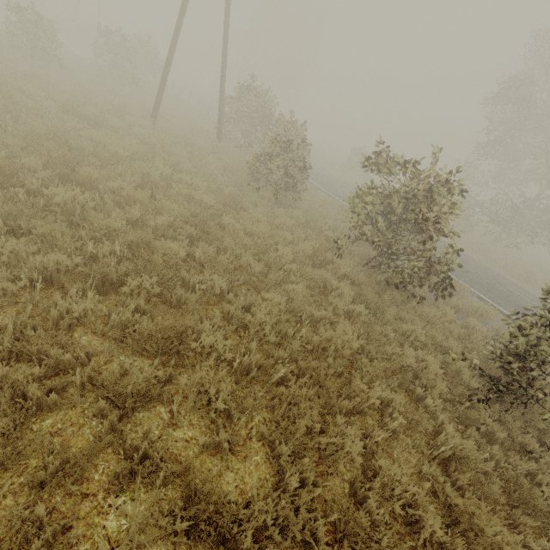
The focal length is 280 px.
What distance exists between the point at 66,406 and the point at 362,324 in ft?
16.5

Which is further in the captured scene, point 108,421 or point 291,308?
point 291,308

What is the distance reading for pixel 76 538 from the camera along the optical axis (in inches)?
82.7

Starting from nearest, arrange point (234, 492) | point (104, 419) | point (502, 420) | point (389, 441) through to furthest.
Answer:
point (234, 492)
point (104, 419)
point (389, 441)
point (502, 420)

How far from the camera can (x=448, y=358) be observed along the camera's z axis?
5.49 m

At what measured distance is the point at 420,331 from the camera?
5.98 metres

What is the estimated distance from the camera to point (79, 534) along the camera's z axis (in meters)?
2.12

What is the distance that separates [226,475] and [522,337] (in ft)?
15.6

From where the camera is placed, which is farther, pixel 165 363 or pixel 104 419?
pixel 165 363

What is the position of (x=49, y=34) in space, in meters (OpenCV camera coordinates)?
(-11.84, -12.60, 14.43)

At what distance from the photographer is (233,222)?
677cm

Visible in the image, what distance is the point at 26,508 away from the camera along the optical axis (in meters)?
2.16

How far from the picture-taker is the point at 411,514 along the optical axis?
3061mm

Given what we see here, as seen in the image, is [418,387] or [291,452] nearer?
[291,452]

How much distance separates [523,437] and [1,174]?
1028 centimetres

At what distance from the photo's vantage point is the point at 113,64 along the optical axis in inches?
723

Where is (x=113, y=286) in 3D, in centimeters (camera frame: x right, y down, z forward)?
(-234, 17, 397)

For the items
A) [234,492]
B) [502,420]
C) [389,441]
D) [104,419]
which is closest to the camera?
[234,492]

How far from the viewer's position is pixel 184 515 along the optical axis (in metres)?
2.13

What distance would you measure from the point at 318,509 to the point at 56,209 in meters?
6.04
